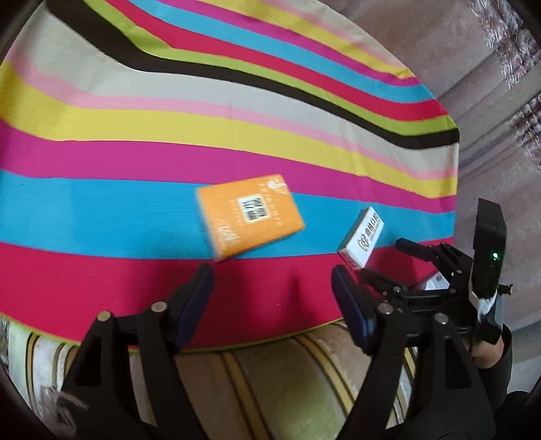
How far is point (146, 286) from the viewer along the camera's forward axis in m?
0.117

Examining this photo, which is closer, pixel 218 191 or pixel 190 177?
pixel 218 191

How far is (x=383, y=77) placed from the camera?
0.448 metres

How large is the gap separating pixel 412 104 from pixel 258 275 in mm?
604

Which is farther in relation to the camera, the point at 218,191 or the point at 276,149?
the point at 276,149

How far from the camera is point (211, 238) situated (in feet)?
0.423

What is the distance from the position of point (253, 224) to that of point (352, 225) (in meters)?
0.135

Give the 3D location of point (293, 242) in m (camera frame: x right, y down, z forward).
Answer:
(0.018, 0.028, 0.182)

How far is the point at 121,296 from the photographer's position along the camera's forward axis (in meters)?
0.104

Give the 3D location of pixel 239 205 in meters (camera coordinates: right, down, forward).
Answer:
(-0.023, -0.004, 0.143)

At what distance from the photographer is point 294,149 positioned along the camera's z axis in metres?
0.233

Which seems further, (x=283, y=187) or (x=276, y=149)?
(x=276, y=149)

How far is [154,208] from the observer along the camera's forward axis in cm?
14.0

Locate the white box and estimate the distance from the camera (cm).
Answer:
(363, 237), 20.4 cm

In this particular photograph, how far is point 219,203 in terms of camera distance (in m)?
0.138

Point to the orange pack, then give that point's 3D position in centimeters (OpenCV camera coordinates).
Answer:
(249, 217), at (-1.7, 0.4, 14.2)

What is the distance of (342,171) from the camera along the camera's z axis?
0.847 ft

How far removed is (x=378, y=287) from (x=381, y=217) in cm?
11.9

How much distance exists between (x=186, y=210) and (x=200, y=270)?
64mm
